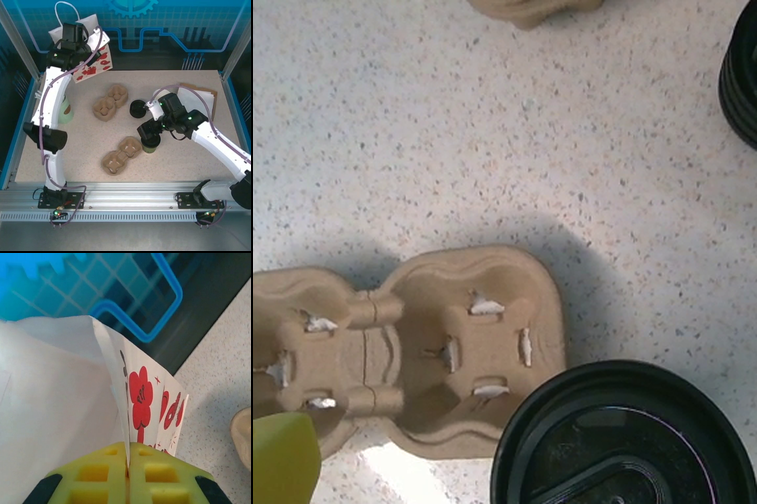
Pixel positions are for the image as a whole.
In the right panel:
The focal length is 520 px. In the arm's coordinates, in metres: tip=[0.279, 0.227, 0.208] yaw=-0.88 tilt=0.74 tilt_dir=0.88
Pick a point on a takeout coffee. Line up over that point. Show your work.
Takeout coffee: at (626, 468)
Where the gripper would land: (597, 414)
Error right in the picture ≈ 0.009 m
Error up in the picture ≈ -0.016 m
Picture right, in the arm's axes = (cos(yaw), sin(yaw)) = (cos(-0.88), sin(-0.88)) = (0.637, -0.771)
Picture up, in the arm's axes = (-sin(yaw), cos(yaw)) = (0.771, 0.637)
Move = error right · picture right + error up · picture up = 0.009 · (0.637, -0.771) + (-0.016) · (0.771, 0.637) = (-0.007, -0.017) m
Goal = tip + move = (0.279, 0.227) + (-0.007, -0.017) = (0.272, 0.210) m
Length of the move = √((-0.007)² + (-0.017)²) = 0.018 m
Lined up to begin with (within 0.02 m)? 0.018 < 0.02, so yes
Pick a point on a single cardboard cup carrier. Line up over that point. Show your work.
Single cardboard cup carrier: at (378, 347)
Where the gripper would land: (597, 414)
Error right in the picture ≈ -0.121 m
Error up in the picture ≈ 0.028 m
Picture right, in the arm's axes = (cos(yaw), sin(yaw)) = (cos(-0.88), sin(-0.88)) = (0.637, -0.771)
Picture up, in the arm's axes = (-sin(yaw), cos(yaw)) = (0.771, 0.637)
Move = error right · picture right + error up · picture up = -0.121 · (0.637, -0.771) + 0.028 · (0.771, 0.637) = (-0.055, 0.111) m
Goal = tip + move = (0.279, 0.227) + (-0.055, 0.111) = (0.224, 0.338) m
Length of the move = √((-0.055)² + 0.111²) = 0.124 m
Lined up to begin with (within 0.02 m)? 0.124 ≥ 0.02, so no
